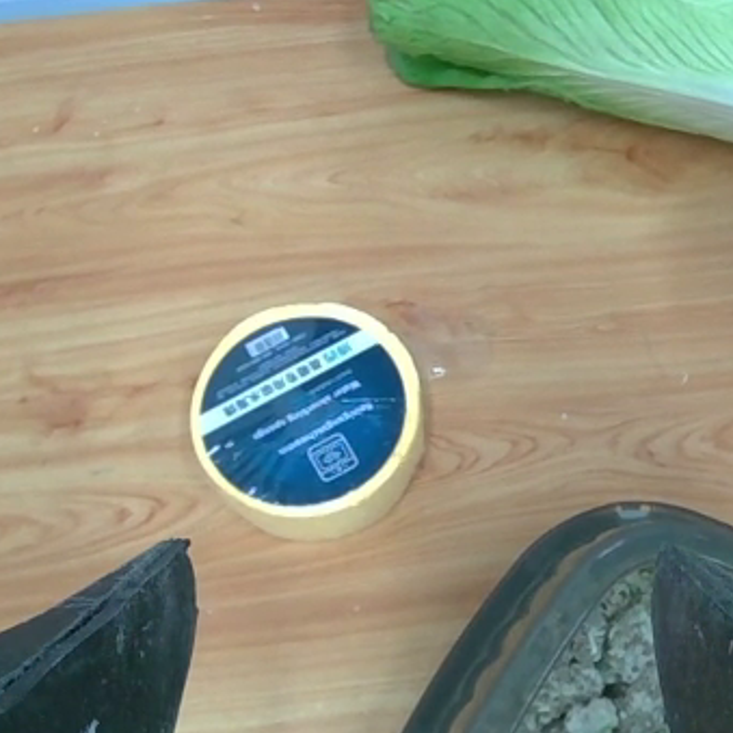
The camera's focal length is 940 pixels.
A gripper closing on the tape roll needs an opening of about 4.2 in.
